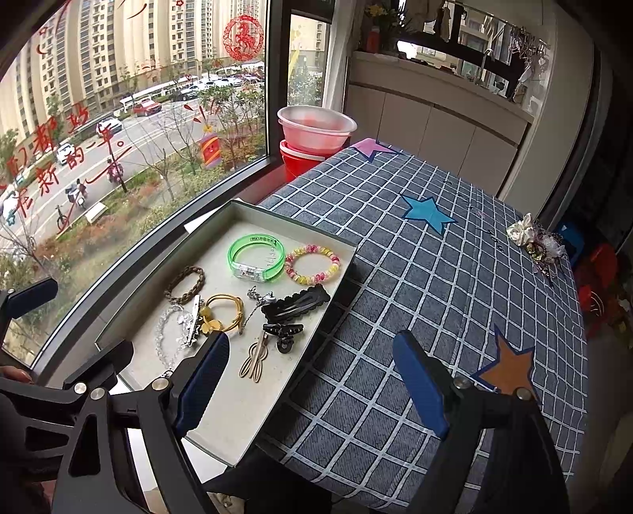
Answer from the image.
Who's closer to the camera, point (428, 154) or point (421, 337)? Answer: Point (421, 337)
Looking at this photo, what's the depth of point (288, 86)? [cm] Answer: 104.5 centimeters
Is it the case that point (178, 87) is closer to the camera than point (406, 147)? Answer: Yes
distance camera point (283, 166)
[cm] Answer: 137.6 centimeters
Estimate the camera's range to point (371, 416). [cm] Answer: 20.9 centimeters
